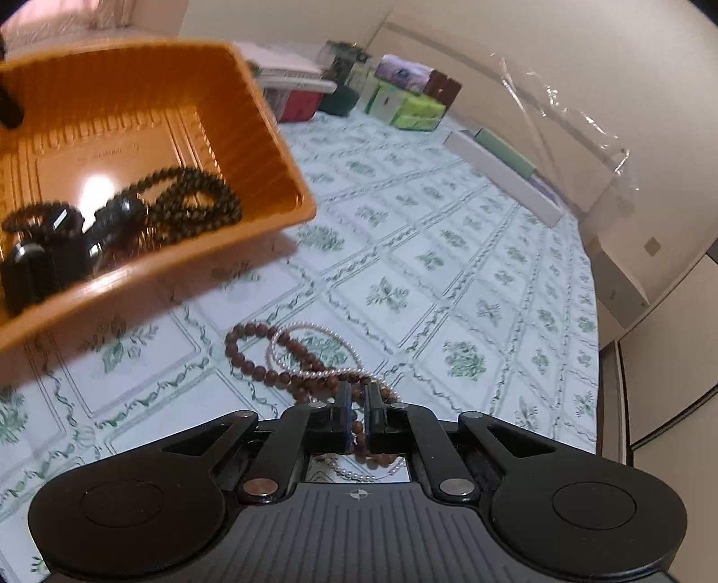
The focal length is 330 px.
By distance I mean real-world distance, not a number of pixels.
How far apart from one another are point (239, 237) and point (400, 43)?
82.25 inches

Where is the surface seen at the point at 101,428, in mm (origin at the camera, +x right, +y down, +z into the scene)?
(-135, 63, 130)

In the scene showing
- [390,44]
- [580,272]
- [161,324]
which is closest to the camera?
[161,324]

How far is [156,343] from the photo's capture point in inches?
7.09

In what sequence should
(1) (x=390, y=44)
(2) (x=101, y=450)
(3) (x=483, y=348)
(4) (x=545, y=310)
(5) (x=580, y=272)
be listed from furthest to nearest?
(1) (x=390, y=44)
(5) (x=580, y=272)
(4) (x=545, y=310)
(3) (x=483, y=348)
(2) (x=101, y=450)

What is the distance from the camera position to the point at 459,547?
0.040 m

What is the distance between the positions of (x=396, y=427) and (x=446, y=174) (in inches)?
25.22

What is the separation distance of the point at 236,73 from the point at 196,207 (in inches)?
5.36

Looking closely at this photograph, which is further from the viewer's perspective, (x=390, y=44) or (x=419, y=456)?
(x=390, y=44)

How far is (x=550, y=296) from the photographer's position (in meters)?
0.476

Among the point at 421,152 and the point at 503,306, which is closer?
the point at 503,306

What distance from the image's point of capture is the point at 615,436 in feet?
3.556

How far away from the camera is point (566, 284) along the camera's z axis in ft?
1.826

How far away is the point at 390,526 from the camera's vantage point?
47mm

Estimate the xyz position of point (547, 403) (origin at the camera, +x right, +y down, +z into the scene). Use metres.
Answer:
(0.199, 0.100, 0.304)

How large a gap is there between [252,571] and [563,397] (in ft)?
1.278

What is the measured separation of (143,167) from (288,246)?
0.150 meters

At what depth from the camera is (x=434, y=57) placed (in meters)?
1.515

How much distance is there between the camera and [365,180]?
0.453 meters

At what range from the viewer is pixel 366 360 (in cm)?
24.3

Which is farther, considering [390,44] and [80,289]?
[390,44]

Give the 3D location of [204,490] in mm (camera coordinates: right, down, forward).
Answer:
(-29, 34, 51)

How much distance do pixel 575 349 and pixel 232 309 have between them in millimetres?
448
